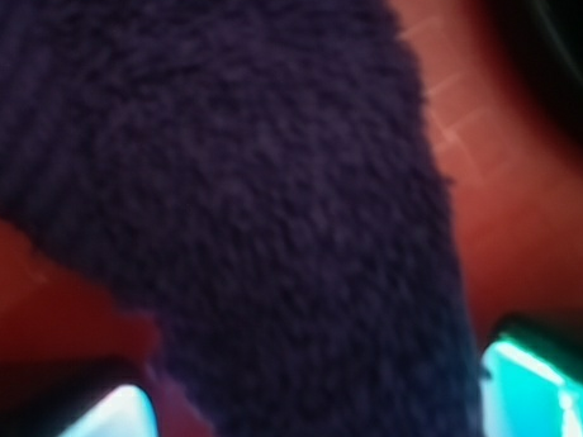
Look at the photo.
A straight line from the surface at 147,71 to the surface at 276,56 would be 1.5 centimetres long.
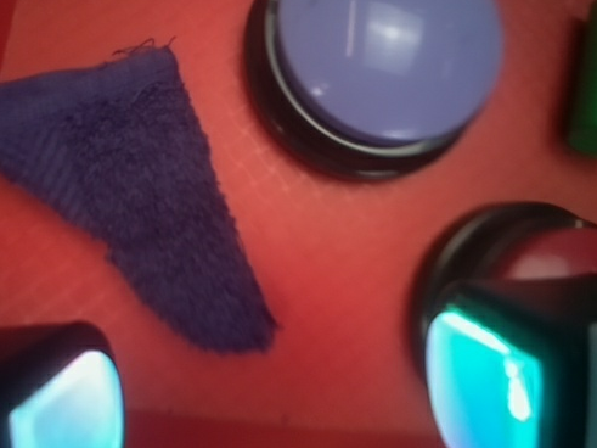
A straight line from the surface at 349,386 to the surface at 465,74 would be 11.0 centimetres long.
